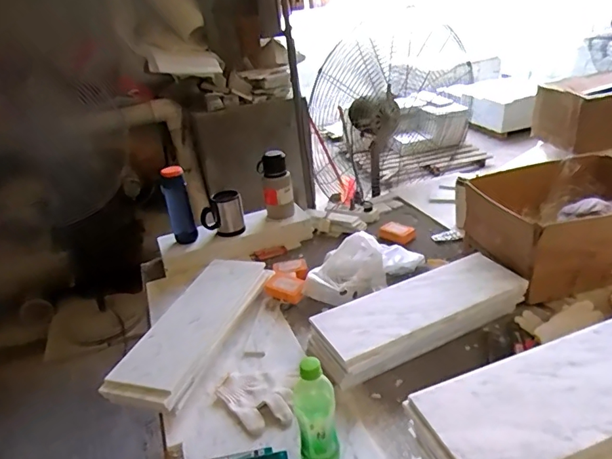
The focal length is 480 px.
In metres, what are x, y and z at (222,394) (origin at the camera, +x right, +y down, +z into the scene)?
(-0.159, 0.312, 0.904)

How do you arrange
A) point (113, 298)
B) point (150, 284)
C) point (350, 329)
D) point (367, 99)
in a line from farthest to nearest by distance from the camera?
point (113, 298) > point (367, 99) > point (150, 284) > point (350, 329)

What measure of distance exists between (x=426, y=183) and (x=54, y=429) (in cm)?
176.0

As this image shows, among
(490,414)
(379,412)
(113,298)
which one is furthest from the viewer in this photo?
(113,298)

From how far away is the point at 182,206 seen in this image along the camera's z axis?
4.397ft

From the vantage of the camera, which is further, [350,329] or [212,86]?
[212,86]

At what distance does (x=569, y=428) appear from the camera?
54.9 cm

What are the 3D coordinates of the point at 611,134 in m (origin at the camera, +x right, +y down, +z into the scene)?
(1.317, -0.412, 2.063)

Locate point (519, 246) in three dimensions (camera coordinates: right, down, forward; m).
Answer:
(0.458, 0.037, 1.027)

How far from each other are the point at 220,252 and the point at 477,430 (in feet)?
3.108

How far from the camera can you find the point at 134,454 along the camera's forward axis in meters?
1.763

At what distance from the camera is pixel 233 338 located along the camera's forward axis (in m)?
1.080

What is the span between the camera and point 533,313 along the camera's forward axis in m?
1.025

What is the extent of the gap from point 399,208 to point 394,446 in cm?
89.1

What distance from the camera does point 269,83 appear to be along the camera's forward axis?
242.0cm

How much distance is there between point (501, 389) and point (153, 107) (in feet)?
7.464

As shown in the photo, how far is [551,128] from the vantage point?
7.235 ft

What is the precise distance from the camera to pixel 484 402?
593 millimetres

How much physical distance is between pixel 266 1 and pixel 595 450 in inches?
99.54

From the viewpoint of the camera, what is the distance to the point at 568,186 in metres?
1.258

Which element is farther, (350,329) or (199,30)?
(199,30)

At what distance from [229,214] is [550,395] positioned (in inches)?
38.46
